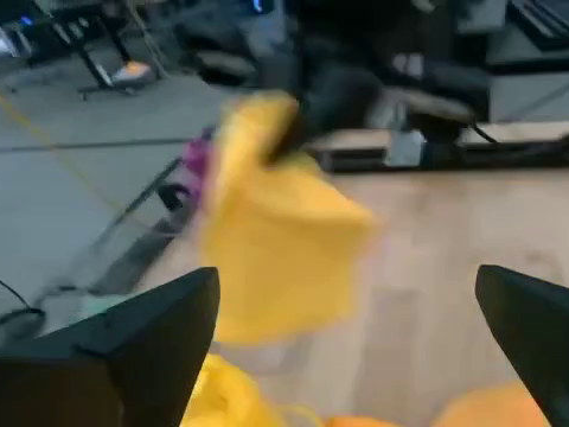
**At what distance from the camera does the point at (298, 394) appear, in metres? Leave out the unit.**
0.396

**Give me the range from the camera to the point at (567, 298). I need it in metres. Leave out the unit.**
0.074

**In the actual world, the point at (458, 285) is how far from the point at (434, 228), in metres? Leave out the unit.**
0.106

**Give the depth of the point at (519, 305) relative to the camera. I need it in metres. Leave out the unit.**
0.084

